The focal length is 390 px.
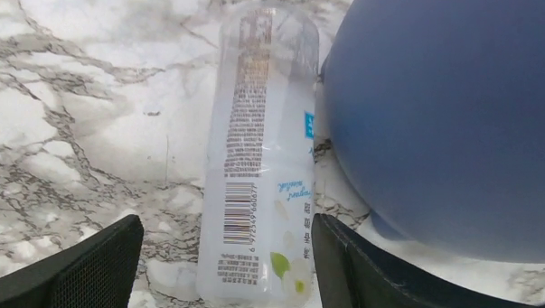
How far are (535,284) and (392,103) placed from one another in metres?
0.220

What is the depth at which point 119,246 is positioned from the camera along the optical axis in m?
0.119

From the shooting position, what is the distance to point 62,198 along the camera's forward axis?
0.745 ft

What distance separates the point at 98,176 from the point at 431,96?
19.1 cm

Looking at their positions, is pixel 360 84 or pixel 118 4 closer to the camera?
pixel 360 84

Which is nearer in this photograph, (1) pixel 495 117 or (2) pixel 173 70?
(1) pixel 495 117

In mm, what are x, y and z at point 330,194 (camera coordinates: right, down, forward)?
(40, 29, 277)

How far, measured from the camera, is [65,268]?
8.6cm

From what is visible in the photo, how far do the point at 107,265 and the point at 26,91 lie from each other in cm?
18.7

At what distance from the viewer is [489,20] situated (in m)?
0.132

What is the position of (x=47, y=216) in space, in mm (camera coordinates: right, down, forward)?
(-134, 37, 222)

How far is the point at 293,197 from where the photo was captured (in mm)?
175

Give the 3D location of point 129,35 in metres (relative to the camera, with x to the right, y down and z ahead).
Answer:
(-0.100, -0.083, 0.272)

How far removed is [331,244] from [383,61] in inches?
3.92

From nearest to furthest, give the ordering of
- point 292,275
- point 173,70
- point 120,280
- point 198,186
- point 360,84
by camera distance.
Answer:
point 120,280 → point 292,275 → point 360,84 → point 198,186 → point 173,70

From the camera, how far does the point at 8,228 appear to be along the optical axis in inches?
8.41

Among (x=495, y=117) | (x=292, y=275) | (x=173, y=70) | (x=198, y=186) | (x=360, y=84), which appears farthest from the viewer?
(x=173, y=70)

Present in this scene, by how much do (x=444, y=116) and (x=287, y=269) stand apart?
8.9cm

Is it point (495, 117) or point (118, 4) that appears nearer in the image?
point (495, 117)

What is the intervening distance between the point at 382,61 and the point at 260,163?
7.3cm

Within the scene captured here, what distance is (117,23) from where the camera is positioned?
0.894ft

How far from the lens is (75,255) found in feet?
0.315

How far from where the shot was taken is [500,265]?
11.71 inches
